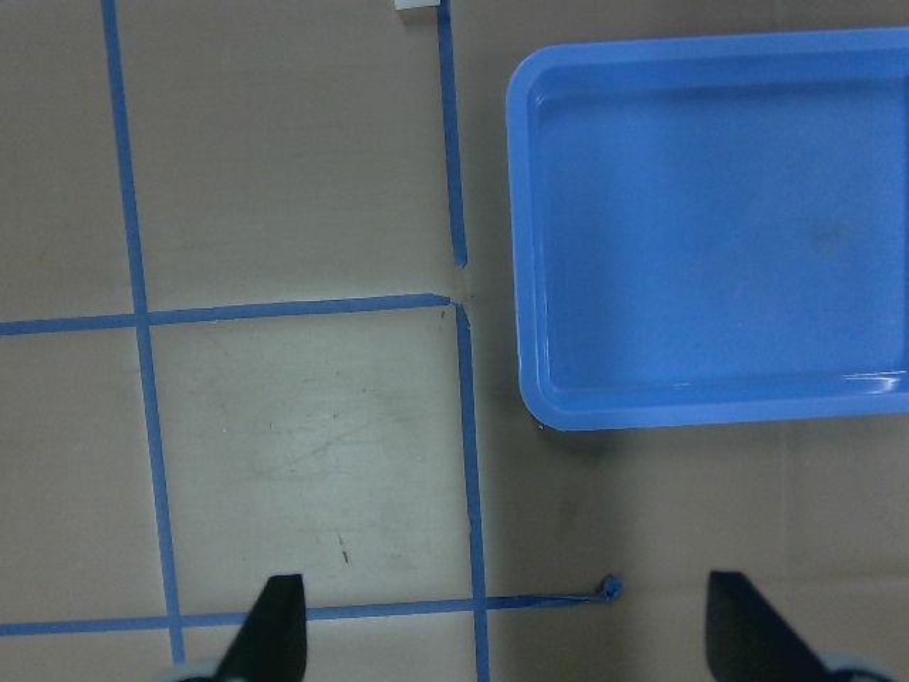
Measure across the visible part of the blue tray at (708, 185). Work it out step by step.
Real size ~ 26.3 cm
Opposite edges: (706, 39), (724, 420)
Apparent size = sqrt((724 - 706)**2 + (420 - 39)**2) = 381 px
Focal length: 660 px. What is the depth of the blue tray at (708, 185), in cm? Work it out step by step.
Distance from the camera = focal length * real size / apparent size = 660 * 26.3 / 381 = 45.6 cm
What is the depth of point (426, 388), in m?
0.50
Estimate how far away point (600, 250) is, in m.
0.49
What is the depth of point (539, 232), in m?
0.49
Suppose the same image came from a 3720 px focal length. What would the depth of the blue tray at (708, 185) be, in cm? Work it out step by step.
Distance from the camera = focal length * real size / apparent size = 3720 * 26.3 / 381 = 256.8 cm
